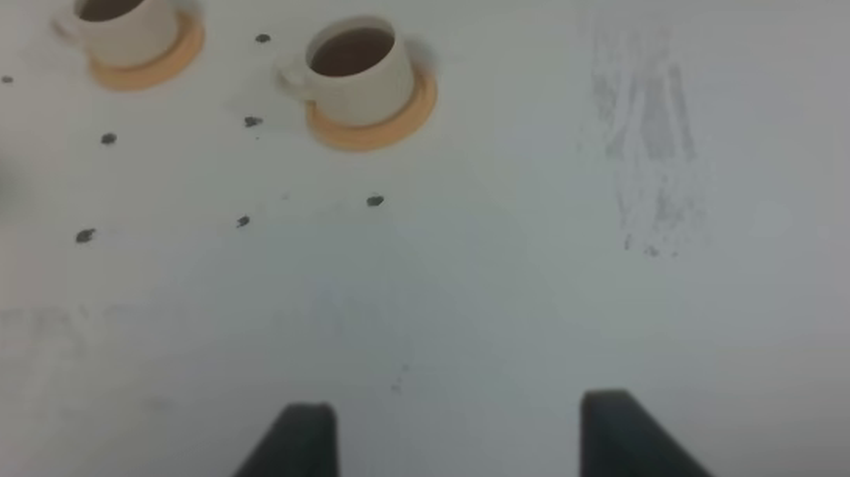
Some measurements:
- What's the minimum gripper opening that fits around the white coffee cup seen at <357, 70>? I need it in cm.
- ~5.6 cm
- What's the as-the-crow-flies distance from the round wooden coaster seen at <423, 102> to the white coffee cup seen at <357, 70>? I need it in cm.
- ~3.9 cm
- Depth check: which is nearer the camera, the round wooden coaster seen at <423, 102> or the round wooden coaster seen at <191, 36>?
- the round wooden coaster seen at <423, 102>
